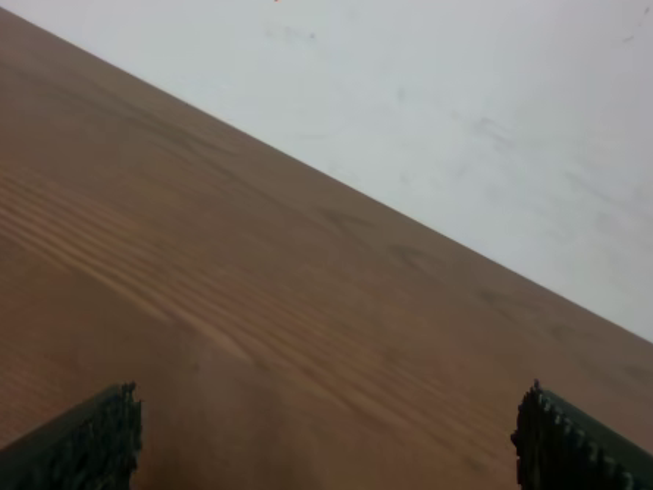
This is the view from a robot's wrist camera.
In camera coordinates, the surface at (367,170) has a depth of 62.4 centimeters.
From the viewpoint of this photo, the surface at (147,200) is 42.3 centimeters away.
The straight-line distance between the surface at (275,300) and the surface at (147,200) is 14.8 centimeters.
Seen from the camera, the surface at (16,288) lies at a depth of 29.3 centimeters.
The distance separating the surface at (555,55) and the surface at (367,170) is roughly 25.2 centimeters.
Measured from the camera, the closer of the surface at (275,300) and the surface at (269,37) is the surface at (275,300).
